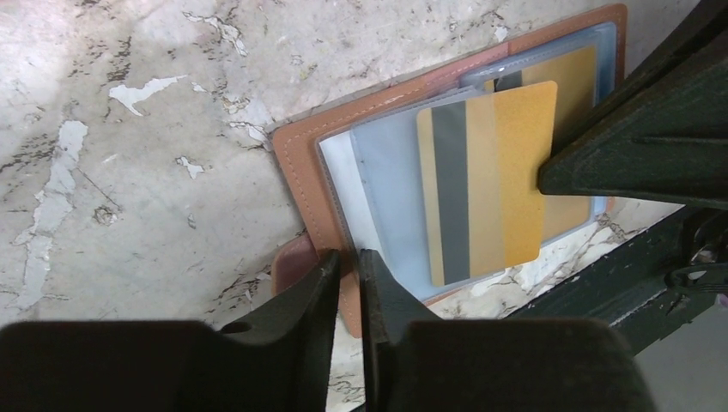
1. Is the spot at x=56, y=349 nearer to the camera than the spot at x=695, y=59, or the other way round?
The spot at x=56, y=349
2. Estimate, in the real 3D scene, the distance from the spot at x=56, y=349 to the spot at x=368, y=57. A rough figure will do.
12 cm
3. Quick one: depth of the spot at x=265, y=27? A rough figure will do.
11 cm
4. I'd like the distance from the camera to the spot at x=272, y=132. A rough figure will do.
13 cm
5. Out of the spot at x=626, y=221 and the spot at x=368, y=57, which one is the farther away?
The spot at x=626, y=221
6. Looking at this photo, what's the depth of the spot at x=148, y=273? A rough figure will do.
13 cm
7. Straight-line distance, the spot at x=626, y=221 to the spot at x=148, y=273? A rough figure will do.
26 cm
